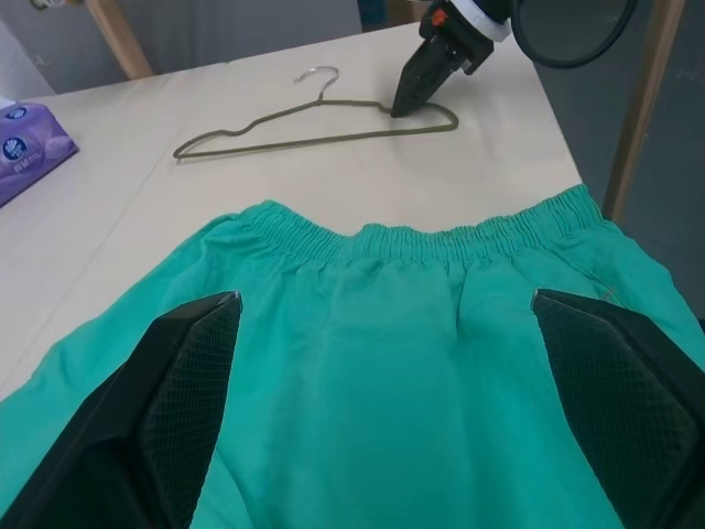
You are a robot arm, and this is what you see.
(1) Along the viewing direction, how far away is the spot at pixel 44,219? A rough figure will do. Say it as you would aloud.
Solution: forty-four centimetres
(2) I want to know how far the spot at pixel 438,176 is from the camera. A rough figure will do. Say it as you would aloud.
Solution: thirty-three centimetres
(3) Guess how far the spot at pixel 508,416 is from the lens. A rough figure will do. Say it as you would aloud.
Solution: eighteen centimetres
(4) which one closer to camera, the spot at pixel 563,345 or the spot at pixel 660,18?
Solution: the spot at pixel 563,345
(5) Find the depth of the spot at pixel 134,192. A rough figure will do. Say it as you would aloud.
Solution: forty-three centimetres
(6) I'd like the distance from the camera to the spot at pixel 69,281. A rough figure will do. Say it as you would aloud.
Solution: thirty-five centimetres
